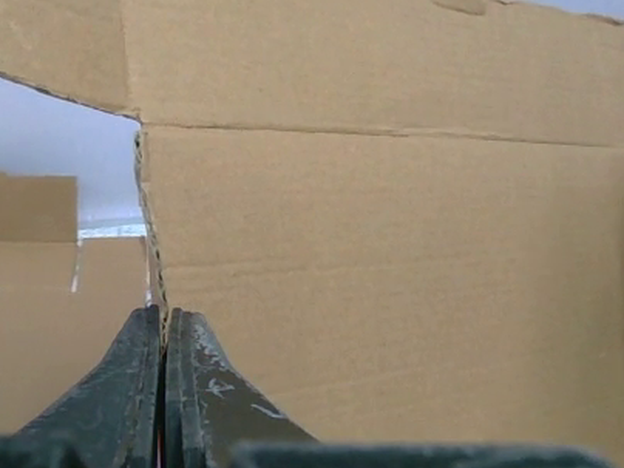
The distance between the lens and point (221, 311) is 17.3 cm.
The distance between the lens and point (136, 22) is 16.9 cm.
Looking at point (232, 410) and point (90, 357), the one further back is point (90, 357).
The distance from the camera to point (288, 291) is 18.4 cm.
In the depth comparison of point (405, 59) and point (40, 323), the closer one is point (405, 59).
